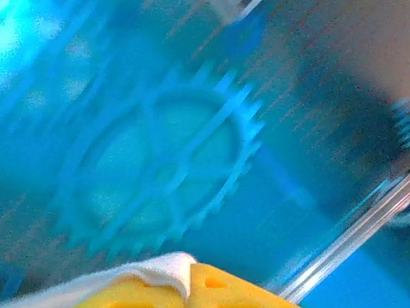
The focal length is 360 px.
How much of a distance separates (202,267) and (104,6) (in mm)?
260

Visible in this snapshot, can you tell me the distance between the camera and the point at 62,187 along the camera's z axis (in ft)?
1.224

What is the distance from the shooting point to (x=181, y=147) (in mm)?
431

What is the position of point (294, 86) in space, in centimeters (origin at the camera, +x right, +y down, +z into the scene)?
(11.5, -8.7, 47.2)

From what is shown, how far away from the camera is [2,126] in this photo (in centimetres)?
29.9

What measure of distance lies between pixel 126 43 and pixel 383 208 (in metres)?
0.762

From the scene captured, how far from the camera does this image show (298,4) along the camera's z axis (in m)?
0.392

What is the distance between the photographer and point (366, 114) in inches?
23.98

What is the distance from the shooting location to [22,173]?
33.7 cm

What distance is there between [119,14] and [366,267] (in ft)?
2.631

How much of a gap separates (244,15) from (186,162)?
0.185m

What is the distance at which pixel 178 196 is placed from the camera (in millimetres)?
486

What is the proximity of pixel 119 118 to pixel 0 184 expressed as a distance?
0.430 ft

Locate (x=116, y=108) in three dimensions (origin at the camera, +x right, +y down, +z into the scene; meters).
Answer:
(-0.088, -0.045, 0.351)

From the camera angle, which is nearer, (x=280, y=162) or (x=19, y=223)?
(x=19, y=223)

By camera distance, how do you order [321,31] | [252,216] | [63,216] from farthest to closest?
[252,216] > [321,31] > [63,216]

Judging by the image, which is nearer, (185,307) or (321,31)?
(185,307)

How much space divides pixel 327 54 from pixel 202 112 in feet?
0.611

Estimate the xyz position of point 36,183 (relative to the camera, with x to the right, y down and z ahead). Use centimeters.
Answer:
(-17.1, 3.0, 35.3)

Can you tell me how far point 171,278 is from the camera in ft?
0.260

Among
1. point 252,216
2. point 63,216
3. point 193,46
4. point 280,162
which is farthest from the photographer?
point 252,216

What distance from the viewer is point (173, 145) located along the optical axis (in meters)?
0.423

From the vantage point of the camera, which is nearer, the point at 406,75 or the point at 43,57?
the point at 43,57
